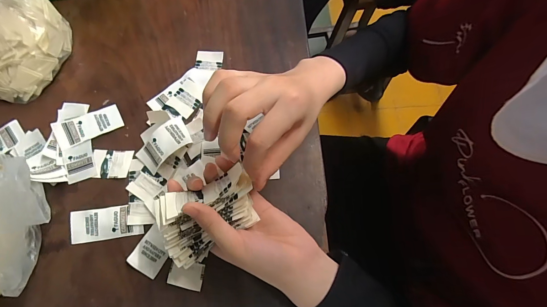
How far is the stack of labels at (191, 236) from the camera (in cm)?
25.0
